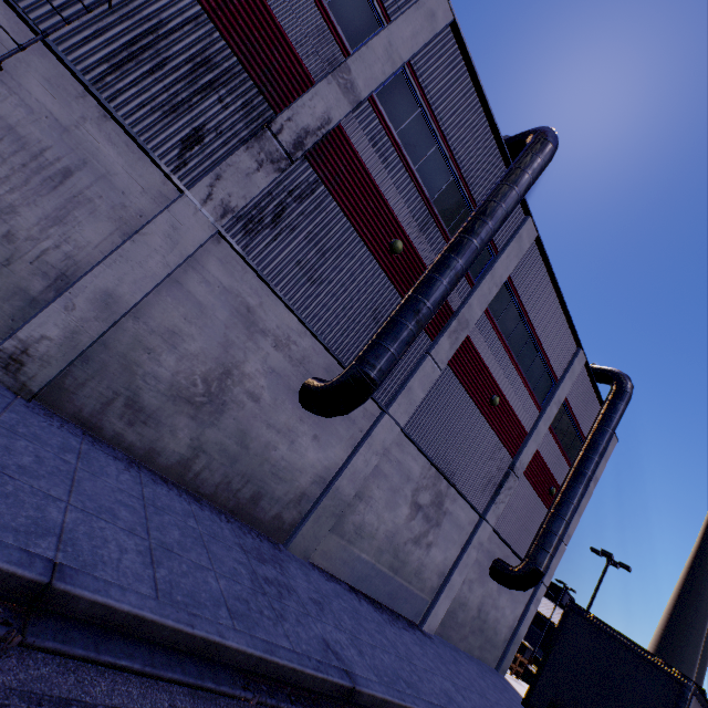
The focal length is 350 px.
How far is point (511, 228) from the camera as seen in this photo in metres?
14.0

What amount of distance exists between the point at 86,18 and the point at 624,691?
703 inches

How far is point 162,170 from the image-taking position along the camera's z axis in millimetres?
7238

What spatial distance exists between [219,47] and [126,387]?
756 centimetres

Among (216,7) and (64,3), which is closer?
(64,3)

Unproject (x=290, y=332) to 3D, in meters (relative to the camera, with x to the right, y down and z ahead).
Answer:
(-1.69, -0.57, 9.38)

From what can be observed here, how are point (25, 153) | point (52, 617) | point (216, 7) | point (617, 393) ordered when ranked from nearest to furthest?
point (52, 617), point (25, 153), point (216, 7), point (617, 393)

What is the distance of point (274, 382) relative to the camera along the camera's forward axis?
932 centimetres

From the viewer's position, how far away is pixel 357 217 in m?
10.1

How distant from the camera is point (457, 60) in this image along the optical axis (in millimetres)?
11328

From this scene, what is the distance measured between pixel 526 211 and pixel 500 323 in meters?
4.54

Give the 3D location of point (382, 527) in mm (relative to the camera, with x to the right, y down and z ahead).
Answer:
(974, 5980, 12227)

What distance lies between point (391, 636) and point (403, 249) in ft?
36.9

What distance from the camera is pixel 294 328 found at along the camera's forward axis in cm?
944

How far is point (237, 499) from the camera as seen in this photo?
9172 mm

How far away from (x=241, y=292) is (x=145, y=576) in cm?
593

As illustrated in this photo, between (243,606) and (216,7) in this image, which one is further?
(216,7)

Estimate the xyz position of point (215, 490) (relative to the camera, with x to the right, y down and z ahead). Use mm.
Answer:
(-3459, 3404, 8820)

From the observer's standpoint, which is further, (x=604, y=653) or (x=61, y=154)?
(x=604, y=653)

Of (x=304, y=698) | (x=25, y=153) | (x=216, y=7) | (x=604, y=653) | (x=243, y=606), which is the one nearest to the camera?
(x=304, y=698)

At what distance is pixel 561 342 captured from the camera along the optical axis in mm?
17359

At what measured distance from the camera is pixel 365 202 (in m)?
10.1

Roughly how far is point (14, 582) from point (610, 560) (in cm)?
3273
